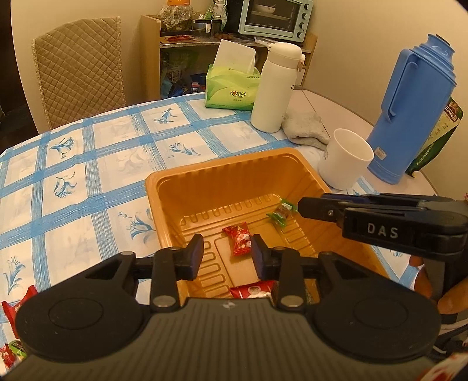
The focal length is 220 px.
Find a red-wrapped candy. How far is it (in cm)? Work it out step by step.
Location: (238, 237)
Edge pixels: (234, 225), (244, 254)
Apparent size = sqrt((244 - 234)^2 + (254 - 225)^2) = 31 px
Real size ≈ 3.8 cm
Distance from the camera = focal length * real size / apparent size = 220 * 3.8 / 31 = 27.0 cm
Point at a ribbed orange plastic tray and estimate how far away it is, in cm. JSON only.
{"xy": [225, 173], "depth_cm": 27.3}
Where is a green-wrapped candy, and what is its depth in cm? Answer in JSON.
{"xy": [281, 211], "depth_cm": 29.5}
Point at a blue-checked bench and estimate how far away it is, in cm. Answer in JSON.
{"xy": [88, 164], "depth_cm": 32.1}
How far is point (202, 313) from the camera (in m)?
0.055
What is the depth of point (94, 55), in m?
0.718
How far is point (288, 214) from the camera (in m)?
0.302
